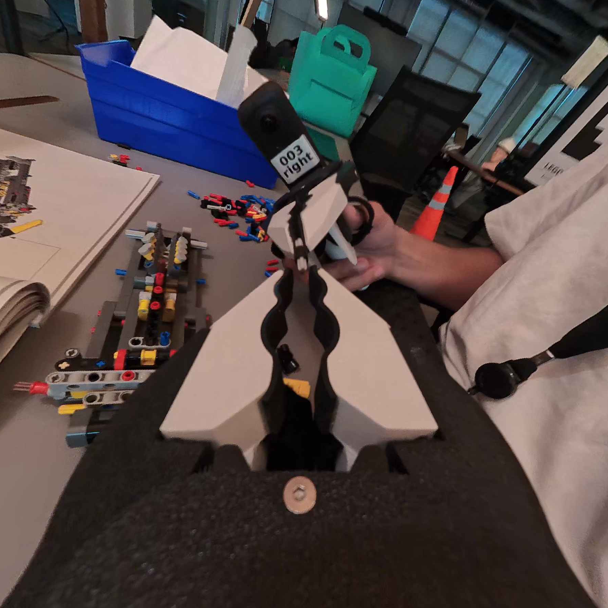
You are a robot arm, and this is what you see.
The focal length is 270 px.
Input: Judging from the image, how far is the point at (139, 433) from the point at (478, 436)? Give it in cm. No need to be exact.
Output: Just about 8 centimeters.
Input: Report the depth value at the long partly built lego chassis at (154, 313). Give it in cm. No need to be exact.
Output: That's 18 centimeters.
Input: Between the point at (139, 433) and the blue bin at (161, 118), how much farther out is the latter? Give it in cm. No need to be exact.
Output: Just about 33 centimeters.
Input: Please tell me the depth of the open instruction book at (65, 206) as seen from the camera. Give it in cm. No need to be exact.
Output: 27 centimeters, roughly.
Input: Which is more close to camera, the point at (228, 433) or the point at (118, 158)?
Output: The point at (228, 433), I think.
Input: Is the point at (14, 313) located more distant from the camera compared to the point at (323, 99)?
Output: No
Input: How much distance separates the camera from the point at (118, 19)? Give it in cm. No need to be exact.
Output: Maybe 363 centimeters.
